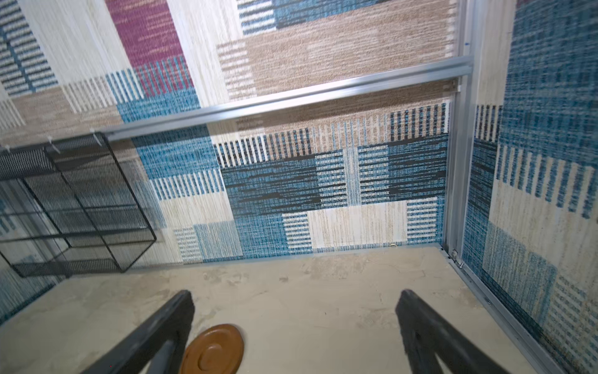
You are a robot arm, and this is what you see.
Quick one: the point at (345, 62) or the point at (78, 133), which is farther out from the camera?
The point at (78, 133)
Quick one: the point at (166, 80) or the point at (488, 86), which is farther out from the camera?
The point at (166, 80)
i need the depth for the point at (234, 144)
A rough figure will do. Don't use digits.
Fifty-three centimetres
